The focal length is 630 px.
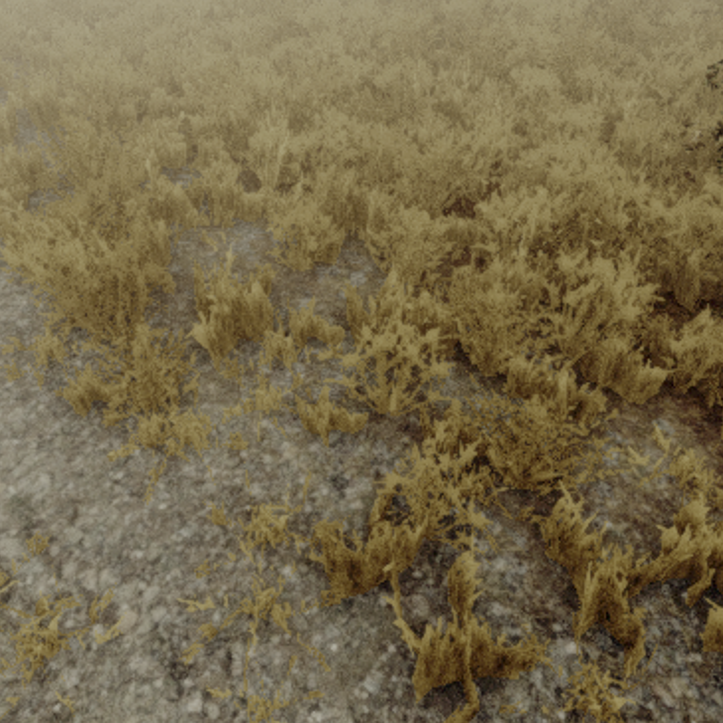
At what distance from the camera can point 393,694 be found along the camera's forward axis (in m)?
2.51

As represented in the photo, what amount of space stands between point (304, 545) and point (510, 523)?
91 cm

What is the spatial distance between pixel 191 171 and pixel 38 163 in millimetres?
1232

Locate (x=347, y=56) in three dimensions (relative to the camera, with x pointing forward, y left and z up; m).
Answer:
(6.43, 0.15, 3.30)

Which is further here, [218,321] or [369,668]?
[218,321]

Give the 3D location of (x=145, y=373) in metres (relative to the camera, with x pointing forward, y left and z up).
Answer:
(3.31, 1.14, -0.05)

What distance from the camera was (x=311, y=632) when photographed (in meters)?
2.65

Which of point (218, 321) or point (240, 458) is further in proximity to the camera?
point (218, 321)

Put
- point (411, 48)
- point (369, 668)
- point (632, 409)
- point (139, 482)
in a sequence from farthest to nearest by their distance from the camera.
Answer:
point (411, 48) > point (632, 409) > point (139, 482) > point (369, 668)

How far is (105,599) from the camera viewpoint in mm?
2681

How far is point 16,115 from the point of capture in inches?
242

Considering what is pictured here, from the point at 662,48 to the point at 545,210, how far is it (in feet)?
13.2

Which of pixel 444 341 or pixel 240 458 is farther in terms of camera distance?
pixel 444 341

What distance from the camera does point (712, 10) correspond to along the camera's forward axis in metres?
8.10

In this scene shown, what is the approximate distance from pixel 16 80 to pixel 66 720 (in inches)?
264

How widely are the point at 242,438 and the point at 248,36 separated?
5662mm

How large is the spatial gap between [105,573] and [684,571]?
2389 mm

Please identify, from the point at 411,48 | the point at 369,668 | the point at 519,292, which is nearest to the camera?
the point at 369,668

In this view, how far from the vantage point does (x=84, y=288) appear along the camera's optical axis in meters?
3.30

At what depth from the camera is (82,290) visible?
3299 mm

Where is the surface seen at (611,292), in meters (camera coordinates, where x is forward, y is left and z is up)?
(3.65, -1.40, 0.42)

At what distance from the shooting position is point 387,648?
2.61 m

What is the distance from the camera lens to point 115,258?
3.43 metres
